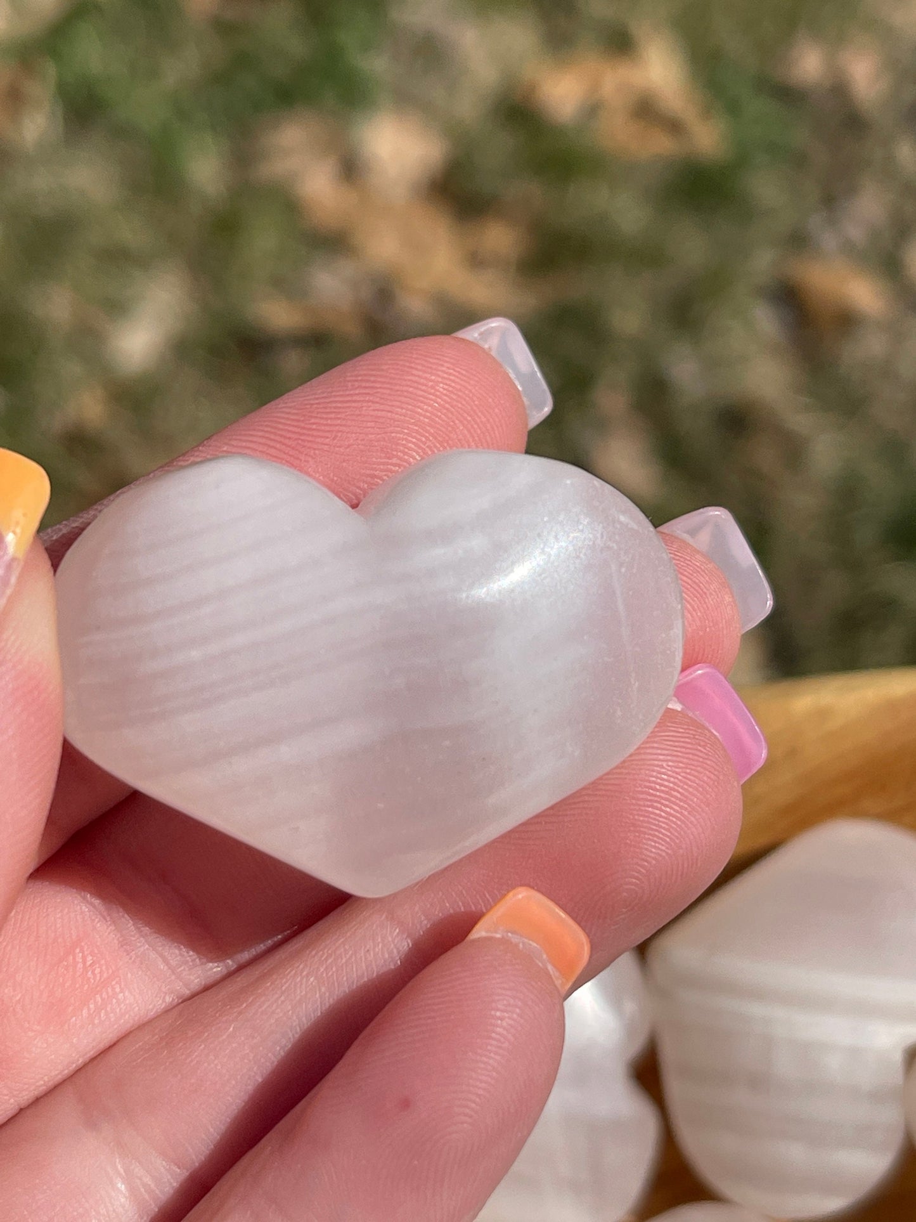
what depth is the white crystal heart seen at [366, 652] at
6.1 in
How far from the camera would you say the spot at [398, 616] is?
6.1 in
Let me check the distance from the white crystal heart seen at [366, 652] to the spot at [890, 700].
2.7 in
What's the 3D distance the spot at [398, 616] to the spot at [387, 391]?
1.3 in
What's the depth of the spot at [387, 391] in this frame?
7.0 in
the depth at the spot at [223, 912]?
6.9 in
Checking: how far is the spot at [890, 700] from my camera right now?
7.7 in
